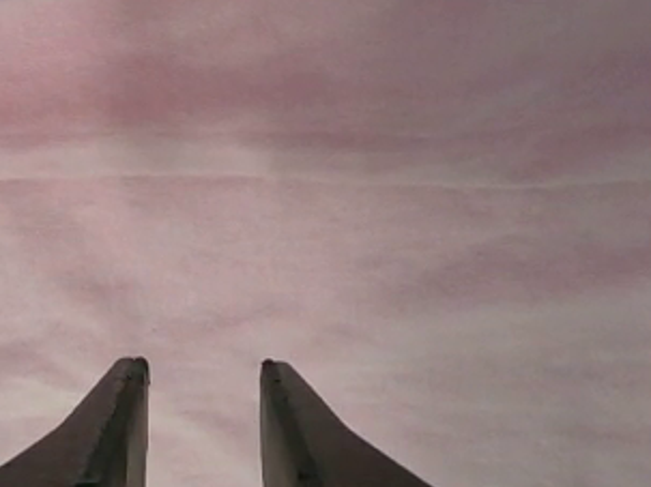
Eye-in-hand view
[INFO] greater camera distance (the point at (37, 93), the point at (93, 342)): point at (93, 342)
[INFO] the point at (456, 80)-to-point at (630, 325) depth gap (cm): 2.7
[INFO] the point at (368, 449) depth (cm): 10.3
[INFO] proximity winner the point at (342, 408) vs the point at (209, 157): point at (209, 157)
